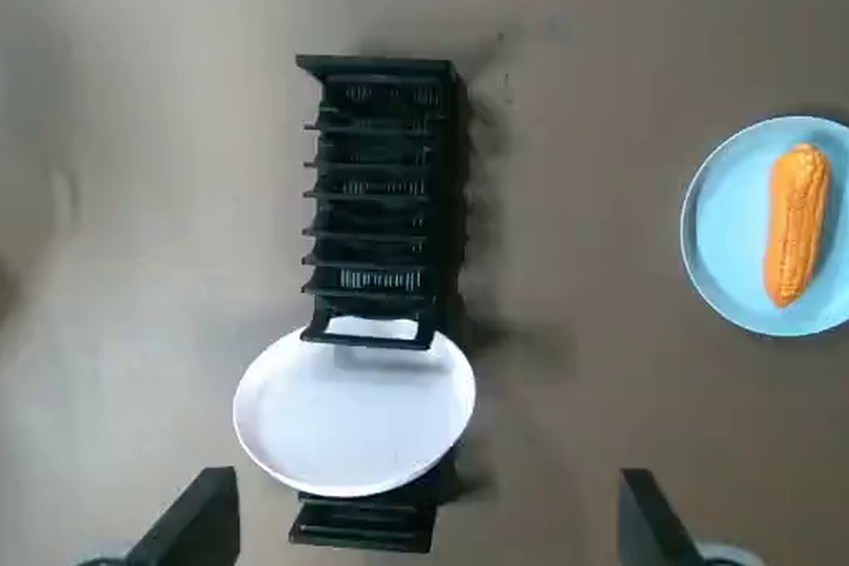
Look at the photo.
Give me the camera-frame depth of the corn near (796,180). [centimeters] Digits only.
50.8

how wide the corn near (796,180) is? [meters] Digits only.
0.039

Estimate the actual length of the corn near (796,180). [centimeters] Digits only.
13.1

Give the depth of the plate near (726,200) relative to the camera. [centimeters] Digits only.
55.3

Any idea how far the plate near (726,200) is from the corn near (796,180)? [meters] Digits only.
0.060

